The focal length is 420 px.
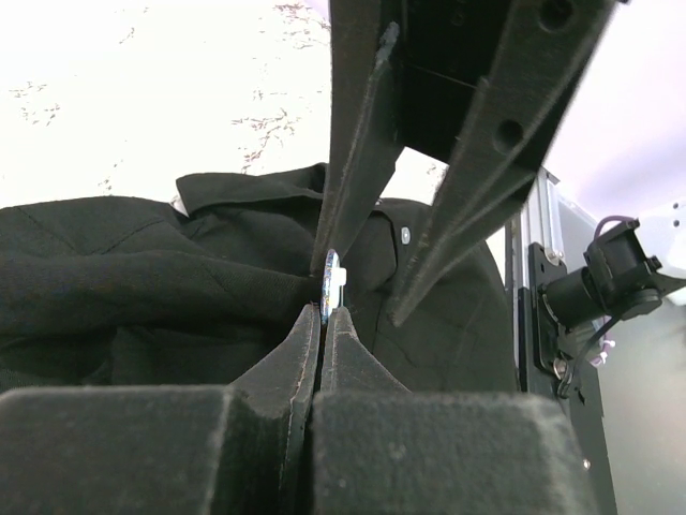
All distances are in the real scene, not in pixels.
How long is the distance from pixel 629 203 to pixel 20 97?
0.85 metres

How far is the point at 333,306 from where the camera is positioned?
14.0 cm

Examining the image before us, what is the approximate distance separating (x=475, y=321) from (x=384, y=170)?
24.6 cm

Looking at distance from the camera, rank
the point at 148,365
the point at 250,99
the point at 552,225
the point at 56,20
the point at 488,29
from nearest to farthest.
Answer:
the point at 488,29 < the point at 148,365 < the point at 56,20 < the point at 250,99 < the point at 552,225

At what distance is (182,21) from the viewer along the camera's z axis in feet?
1.37

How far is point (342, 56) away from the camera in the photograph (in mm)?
140

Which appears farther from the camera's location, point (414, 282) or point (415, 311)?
point (415, 311)

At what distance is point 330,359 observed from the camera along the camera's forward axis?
95 mm

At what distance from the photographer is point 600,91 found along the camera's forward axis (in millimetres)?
615

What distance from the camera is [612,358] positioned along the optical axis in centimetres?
56.4

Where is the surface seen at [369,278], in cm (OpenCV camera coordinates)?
(1.9, 1.3, 33.9)

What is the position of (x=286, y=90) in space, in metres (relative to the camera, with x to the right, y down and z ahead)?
(-0.065, -0.188, 0.457)

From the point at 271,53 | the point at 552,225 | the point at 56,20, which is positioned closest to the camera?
the point at 56,20

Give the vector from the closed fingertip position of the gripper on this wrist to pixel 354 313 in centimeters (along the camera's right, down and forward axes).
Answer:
(1.3, 2.2, 18.6)

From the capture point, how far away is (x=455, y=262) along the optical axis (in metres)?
0.17

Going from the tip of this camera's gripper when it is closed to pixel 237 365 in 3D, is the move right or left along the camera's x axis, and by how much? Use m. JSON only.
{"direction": "left", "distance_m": 0.044}

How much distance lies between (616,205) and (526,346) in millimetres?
435

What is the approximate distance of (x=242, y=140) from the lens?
387 mm

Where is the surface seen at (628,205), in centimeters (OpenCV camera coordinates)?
(50.3, -10.2, 73.8)

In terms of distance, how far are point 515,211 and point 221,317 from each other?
133 millimetres

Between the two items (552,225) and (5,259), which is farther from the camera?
(552,225)

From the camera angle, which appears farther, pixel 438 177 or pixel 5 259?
pixel 438 177

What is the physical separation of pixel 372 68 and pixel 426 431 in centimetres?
13.0

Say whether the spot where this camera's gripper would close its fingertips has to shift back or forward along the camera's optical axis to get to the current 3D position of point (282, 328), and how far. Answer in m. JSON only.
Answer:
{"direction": "forward", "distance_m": 0.038}

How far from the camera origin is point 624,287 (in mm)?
428

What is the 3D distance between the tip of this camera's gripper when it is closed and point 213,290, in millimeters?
51

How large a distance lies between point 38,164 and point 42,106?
5.2 centimetres
